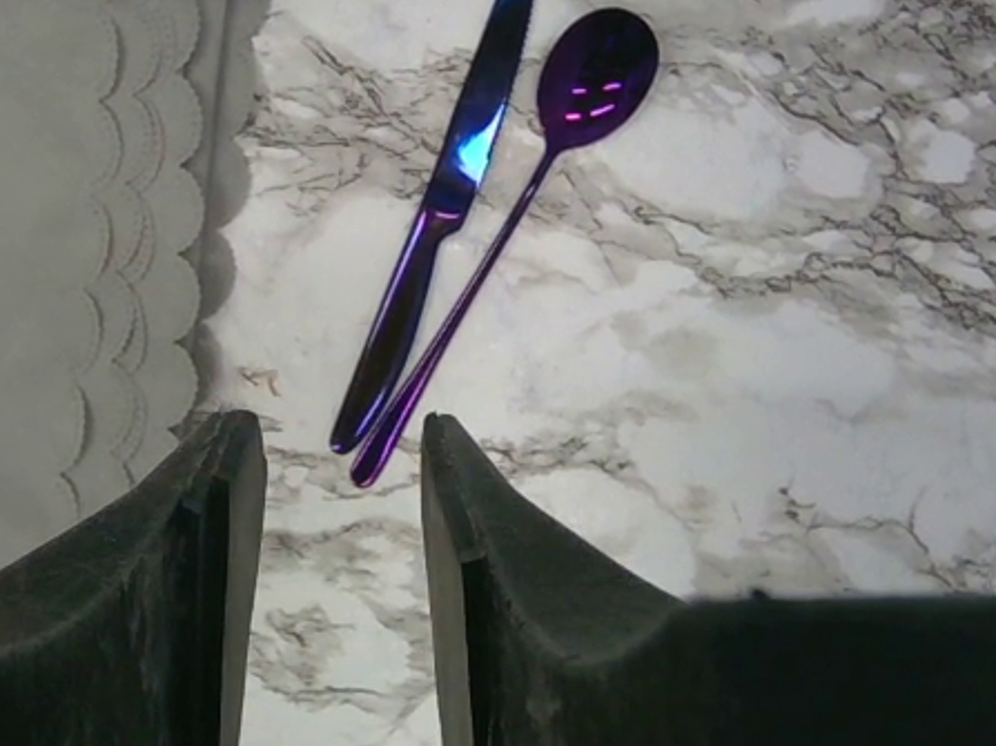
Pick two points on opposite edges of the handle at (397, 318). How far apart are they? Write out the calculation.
True size ≈ 10.1 cm
Endpoints: (347, 449), (438, 215)
Apparent size = √((438 - 347)² + (449 - 215)²) = 251 px
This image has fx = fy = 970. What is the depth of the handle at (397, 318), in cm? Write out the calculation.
Depth = focal length × true size / apparent size = 970 × 10.1 / 251 = 39.0 cm
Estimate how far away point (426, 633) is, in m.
0.401
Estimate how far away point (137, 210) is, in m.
0.378
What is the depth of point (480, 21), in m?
0.378
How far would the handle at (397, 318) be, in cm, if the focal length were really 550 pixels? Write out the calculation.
Depth = focal length × true size / apparent size = 550 × 10.1 / 251 = 22.1 cm
